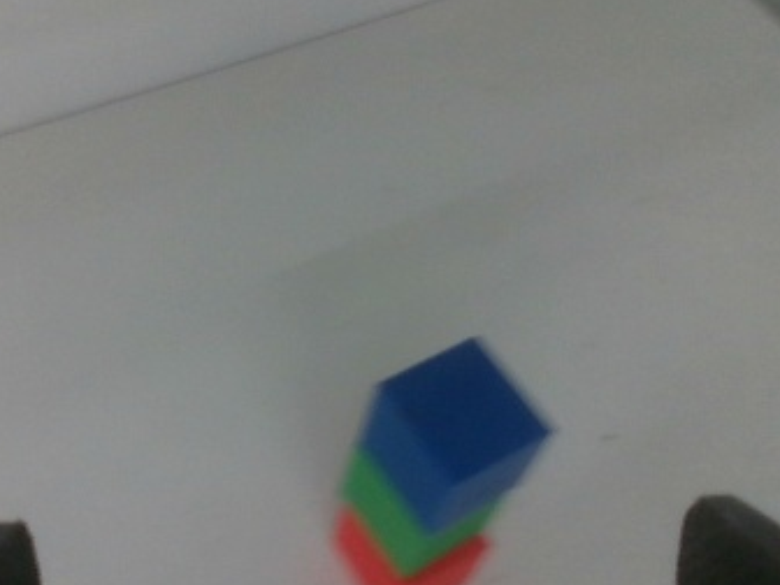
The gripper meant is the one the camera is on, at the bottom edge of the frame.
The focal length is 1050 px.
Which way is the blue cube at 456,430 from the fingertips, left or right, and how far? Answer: Right by 0.042 m
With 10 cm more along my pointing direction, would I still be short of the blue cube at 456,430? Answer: Yes
